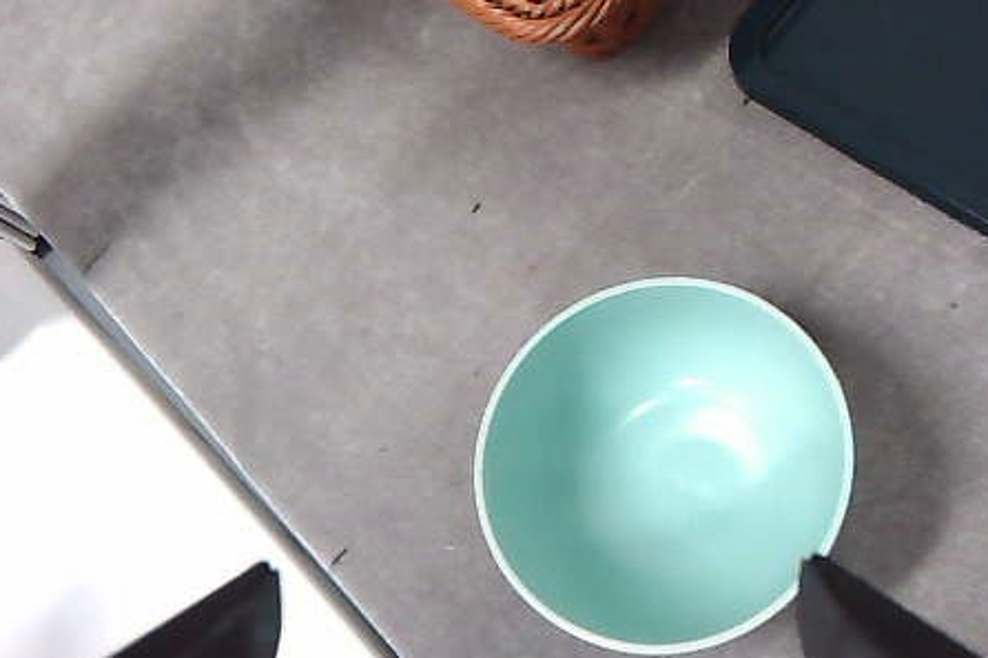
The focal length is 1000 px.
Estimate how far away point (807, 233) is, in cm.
37.7
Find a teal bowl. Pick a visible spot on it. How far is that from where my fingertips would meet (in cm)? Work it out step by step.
Where the fingertips would meet: at (546, 591), depth ~ 12.3 cm
Teal bowl: at (663, 459), depth ~ 36.3 cm
Forward = object depth - fingertip depth = 36.3 - 12.3 = 24.0 cm
Right of the fingertips ~ 4.5 cm
Down from the fingertips ~ 1.0 cm
Straight-line distance = sqrt(forward**2 + right**2 + down**2) = sqrt(24.0**2 + 4.5**2 + 1.0**2) = 24.4 cm
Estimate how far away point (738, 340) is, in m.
0.335
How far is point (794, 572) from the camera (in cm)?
29.8
